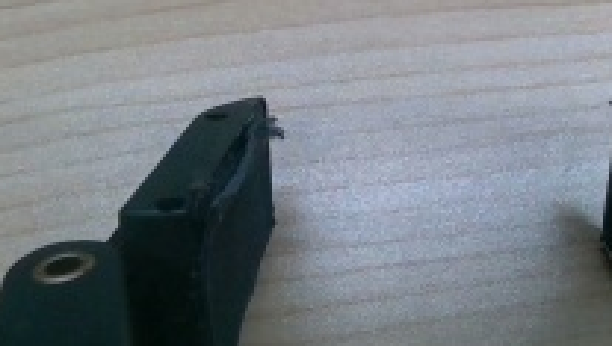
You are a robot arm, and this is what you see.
In the actual world, the spot at pixel 164,170 is how far from the spot at pixel 81,170 in centimetres?
roughly 4.7 cm
In the actual world, the spot at pixel 483,329 is how far from the spot at pixel 515,311 in centimetres?
roughly 0.6 cm
In the actual world, the spot at pixel 34,164 is how far from the spot at pixel 63,229 in centimetres?
roughly 1.4 cm
Please report the distance between the lens and the spot at pixel 81,170. (in centimetres)
Close to 11.8 cm.
The spot at pixel 483,329 — depth in centimetres?
That's 10.1 cm.
